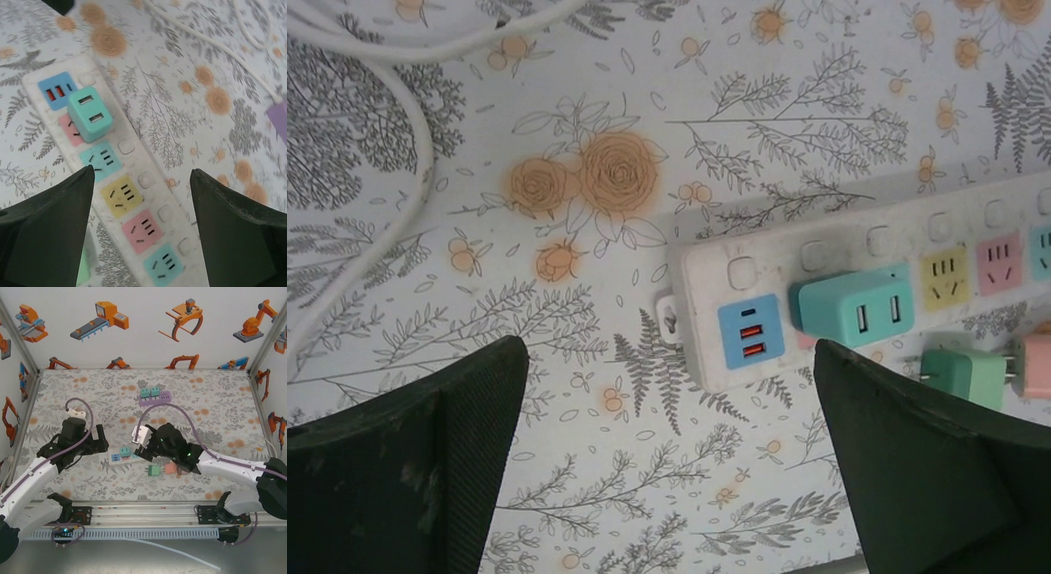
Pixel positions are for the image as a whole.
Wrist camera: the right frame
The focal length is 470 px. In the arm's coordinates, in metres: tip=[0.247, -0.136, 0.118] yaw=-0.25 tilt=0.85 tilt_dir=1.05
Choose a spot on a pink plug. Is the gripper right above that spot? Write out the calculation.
Pink plug: at (1035, 364)
Spot straight below the gripper: (612, 310)
Error right in the image ≈ 0.278 m
Error up in the image ≈ -0.042 m
Image right, in the arm's axes = (cos(yaw), sin(yaw)) = (cos(-0.25), sin(-0.25)) = (0.969, -0.247)
Image up, in the arm's axes = (-sin(yaw), cos(yaw)) = (0.247, 0.969)
Move = error right × image right + error up × image up = 0.278 × (0.969, -0.247) + (-0.042) × (0.247, 0.969) = (0.259, -0.109) m
Target = tip + move = (0.247, -0.136) + (0.259, -0.109) = (0.506, -0.245) m
Length of the move = √(0.259² + (-0.109)²) = 0.281 m
Lined up (within 0.02 m)? 0.281 ≥ 0.02, so no
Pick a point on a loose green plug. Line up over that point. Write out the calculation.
Loose green plug: at (964, 372)
Spot straight below the gripper: (612, 310)
Error right in the image ≈ 0.217 m
Error up in the image ≈ -0.043 m
Image right, in the arm's axes = (cos(yaw), sin(yaw)) = (cos(-0.25), sin(-0.25)) = (0.969, -0.247)
Image up, in the arm's axes = (-sin(yaw), cos(yaw)) = (0.247, 0.969)
Move = error right × image right + error up × image up = 0.217 × (0.969, -0.247) + (-0.043) × (0.247, 0.969) = (0.200, -0.095) m
Target = tip + move = (0.247, -0.136) + (0.200, -0.095) = (0.447, -0.231) m
Length of the move = √(0.200² + (-0.095)²) = 0.221 m
Lined up before moving (within 0.02 m)? 0.221 ≥ 0.02, so no
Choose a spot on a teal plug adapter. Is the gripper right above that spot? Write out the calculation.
Teal plug adapter: at (854, 303)
Spot straight below the gripper: (612, 310)
Error right in the image ≈ 0.094 m
Error up in the image ≈ 0.008 m
Image right, in the arm's axes = (cos(yaw), sin(yaw)) = (cos(-0.25), sin(-0.25)) = (0.969, -0.247)
Image up, in the arm's axes = (-sin(yaw), cos(yaw)) = (0.247, 0.969)
Move = error right × image right + error up × image up = 0.094 × (0.969, -0.247) + 0.008 × (0.247, 0.969) = (0.093, -0.015) m
Target = tip + move = (0.247, -0.136) + (0.093, -0.015) = (0.340, -0.151) m
Length of the move = √(0.093² + (-0.015)²) = 0.094 m
Lined up (within 0.02 m)? 0.094 ≥ 0.02, so no
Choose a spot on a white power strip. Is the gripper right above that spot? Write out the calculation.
White power strip: at (850, 251)
Spot straight below the gripper: (612, 310)
Error right in the image ≈ 0.124 m
Error up in the image ≈ 0.032 m
Image right, in the arm's axes = (cos(yaw), sin(yaw)) = (cos(-0.25), sin(-0.25)) = (0.969, -0.247)
Image up, in the arm's axes = (-sin(yaw), cos(yaw)) = (0.247, 0.969)
Move = error right × image right + error up × image up = 0.124 × (0.969, -0.247) + 0.032 × (0.247, 0.969) = (0.128, 0.000) m
Target = tip + move = (0.247, -0.136) + (0.128, 0.000) = (0.375, -0.136) m
Length of the move = √(0.128² + 0.000²) = 0.128 m
Lined up (within 0.02 m)? 0.128 ≥ 0.02, so no
